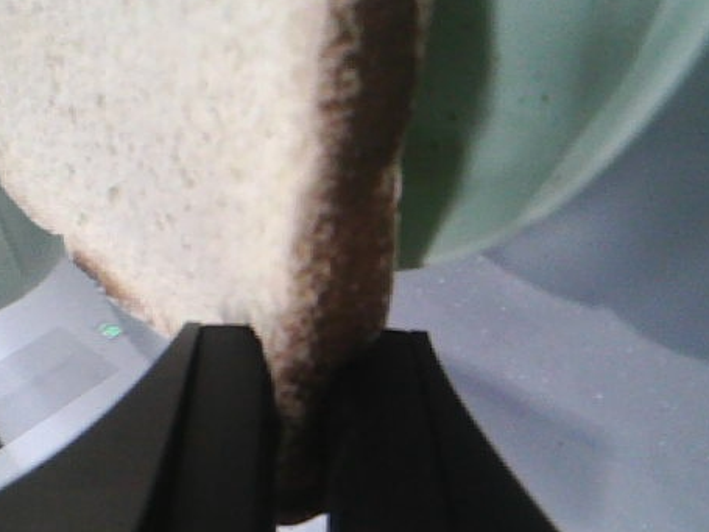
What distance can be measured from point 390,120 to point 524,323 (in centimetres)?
7.3

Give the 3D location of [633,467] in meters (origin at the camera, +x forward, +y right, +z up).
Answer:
(0.149, 0.051, -0.037)

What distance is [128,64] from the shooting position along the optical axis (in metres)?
0.124

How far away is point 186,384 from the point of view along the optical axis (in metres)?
0.098

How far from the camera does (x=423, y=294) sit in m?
0.167

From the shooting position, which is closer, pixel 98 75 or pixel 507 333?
pixel 98 75

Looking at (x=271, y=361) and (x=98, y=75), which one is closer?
(x=271, y=361)

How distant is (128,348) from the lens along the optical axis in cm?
34.0

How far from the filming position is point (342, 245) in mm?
93

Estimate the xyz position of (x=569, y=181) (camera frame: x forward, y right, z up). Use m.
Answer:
(0.124, 0.034, 0.014)

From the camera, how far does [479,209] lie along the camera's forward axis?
0.454ft

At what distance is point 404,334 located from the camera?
4.37 inches

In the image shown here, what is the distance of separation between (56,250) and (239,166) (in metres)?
0.145

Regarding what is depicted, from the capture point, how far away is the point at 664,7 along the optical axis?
9.5 cm

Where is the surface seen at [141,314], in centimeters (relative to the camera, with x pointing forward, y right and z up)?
(16.1, -4.5, -1.0)

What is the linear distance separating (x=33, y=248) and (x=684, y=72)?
0.184m

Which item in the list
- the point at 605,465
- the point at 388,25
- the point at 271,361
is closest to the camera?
the point at 388,25

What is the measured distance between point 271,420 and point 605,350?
6.6 cm

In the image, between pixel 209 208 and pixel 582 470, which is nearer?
pixel 209 208

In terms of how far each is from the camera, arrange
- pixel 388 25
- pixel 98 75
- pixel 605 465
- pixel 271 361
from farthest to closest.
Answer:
pixel 605 465, pixel 98 75, pixel 271 361, pixel 388 25

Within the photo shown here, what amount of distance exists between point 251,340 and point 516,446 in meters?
0.083

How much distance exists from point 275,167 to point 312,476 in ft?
0.143

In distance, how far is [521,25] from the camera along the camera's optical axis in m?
0.110
